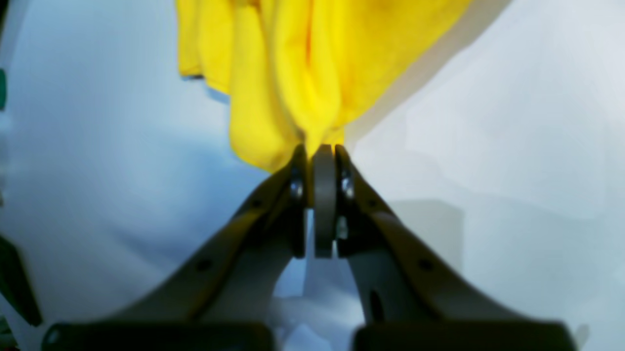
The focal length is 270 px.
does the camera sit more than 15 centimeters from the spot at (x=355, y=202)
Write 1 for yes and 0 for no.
0
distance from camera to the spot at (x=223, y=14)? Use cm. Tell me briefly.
Estimated at 15 centimeters.
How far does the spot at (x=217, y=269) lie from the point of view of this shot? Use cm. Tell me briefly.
Estimated at 6 centimeters.
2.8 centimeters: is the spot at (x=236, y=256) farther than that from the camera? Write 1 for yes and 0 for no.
1
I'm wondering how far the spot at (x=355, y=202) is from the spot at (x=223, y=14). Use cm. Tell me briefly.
Best guess: 13 centimeters.
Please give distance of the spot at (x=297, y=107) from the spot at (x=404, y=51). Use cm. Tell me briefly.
Somewhere around 5 centimeters.
